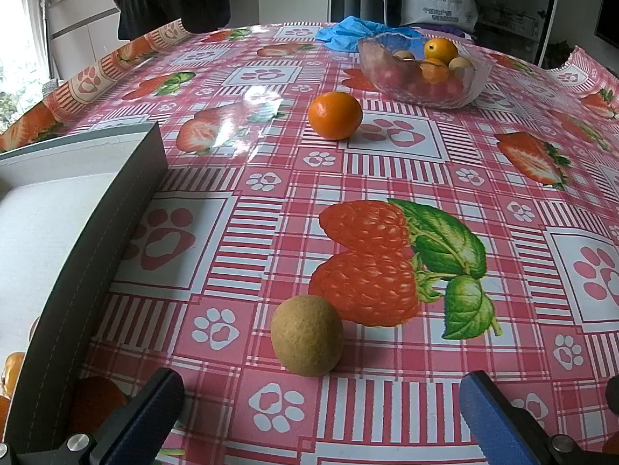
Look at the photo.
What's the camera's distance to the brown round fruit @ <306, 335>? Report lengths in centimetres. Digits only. 10.1
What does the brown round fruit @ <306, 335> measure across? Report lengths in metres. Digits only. 0.024
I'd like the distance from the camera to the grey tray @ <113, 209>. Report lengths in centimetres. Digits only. 13.4
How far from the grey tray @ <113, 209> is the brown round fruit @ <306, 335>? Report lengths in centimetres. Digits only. 11.2
